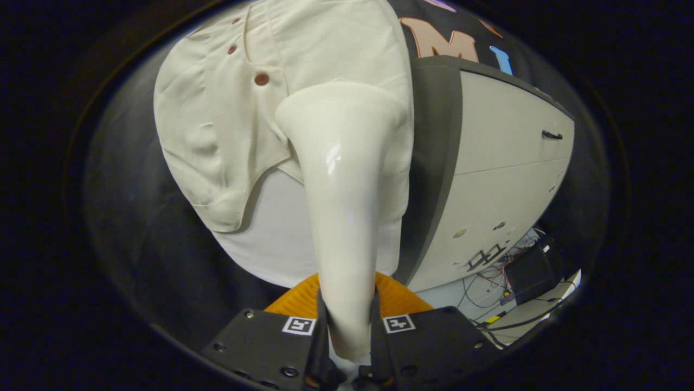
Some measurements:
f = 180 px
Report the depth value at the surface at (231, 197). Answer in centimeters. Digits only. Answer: 19.9
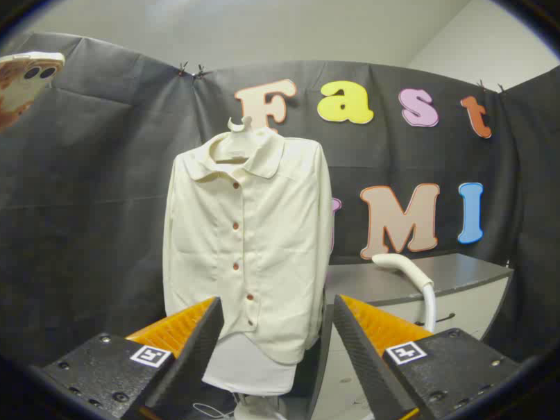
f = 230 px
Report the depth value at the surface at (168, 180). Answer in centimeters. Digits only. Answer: 74.7
